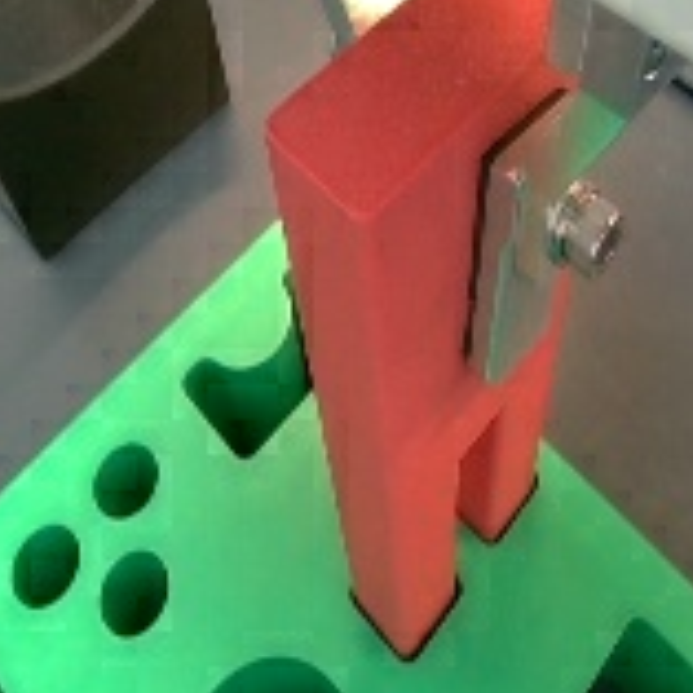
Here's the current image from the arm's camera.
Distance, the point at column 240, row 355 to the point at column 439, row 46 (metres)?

0.153

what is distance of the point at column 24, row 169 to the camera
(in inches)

12.9

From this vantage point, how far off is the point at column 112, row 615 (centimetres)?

22.3

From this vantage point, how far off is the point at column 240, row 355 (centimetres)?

25.4

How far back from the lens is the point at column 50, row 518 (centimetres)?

23.2

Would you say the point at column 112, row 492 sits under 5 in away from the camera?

nope

